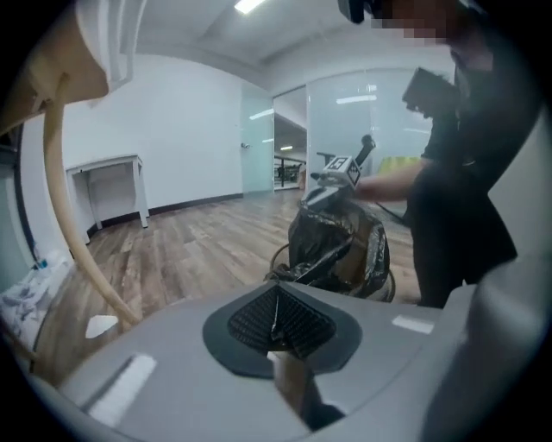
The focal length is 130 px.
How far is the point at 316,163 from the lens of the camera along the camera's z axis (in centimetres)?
230.5

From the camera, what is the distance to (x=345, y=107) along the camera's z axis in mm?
1642

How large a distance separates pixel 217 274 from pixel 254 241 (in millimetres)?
370

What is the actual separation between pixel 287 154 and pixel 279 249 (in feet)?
11.368

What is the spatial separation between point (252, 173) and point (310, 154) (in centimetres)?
124.0

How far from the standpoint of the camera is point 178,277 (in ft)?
1.692

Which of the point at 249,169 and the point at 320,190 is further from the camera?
the point at 249,169

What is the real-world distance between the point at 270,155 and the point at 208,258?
2.749 m

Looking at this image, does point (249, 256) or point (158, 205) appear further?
point (158, 205)

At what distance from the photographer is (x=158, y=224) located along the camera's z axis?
3.863 ft

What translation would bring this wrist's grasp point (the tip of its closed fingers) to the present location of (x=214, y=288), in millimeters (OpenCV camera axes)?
(-261, 242, 374)

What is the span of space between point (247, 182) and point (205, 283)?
233.6 centimetres

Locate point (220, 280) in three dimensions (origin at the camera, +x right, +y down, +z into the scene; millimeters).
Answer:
(-244, 278, 534)

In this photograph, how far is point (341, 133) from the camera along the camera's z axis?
72.78 inches

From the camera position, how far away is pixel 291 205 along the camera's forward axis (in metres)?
2.001

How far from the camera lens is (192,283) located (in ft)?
1.623

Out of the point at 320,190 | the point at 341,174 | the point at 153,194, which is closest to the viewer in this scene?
the point at 341,174

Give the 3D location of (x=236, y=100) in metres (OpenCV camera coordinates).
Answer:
(-0.714, -2.251, 1.920)

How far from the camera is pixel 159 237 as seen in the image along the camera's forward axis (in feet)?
2.896

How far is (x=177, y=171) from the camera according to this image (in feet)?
5.308

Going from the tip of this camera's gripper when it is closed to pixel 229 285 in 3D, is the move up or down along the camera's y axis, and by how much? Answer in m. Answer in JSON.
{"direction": "down", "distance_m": 0.233}

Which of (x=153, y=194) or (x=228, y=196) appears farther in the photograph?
(x=228, y=196)

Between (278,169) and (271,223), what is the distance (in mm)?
2826

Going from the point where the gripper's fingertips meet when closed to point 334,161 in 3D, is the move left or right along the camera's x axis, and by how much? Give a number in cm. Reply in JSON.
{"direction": "right", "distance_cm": 16.7}

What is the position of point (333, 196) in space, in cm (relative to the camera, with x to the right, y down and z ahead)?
(14.4, -5.5, 30.0)

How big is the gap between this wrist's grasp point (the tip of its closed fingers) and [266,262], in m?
0.588

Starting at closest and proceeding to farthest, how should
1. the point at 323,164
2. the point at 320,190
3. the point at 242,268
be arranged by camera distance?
the point at 320,190
the point at 242,268
the point at 323,164
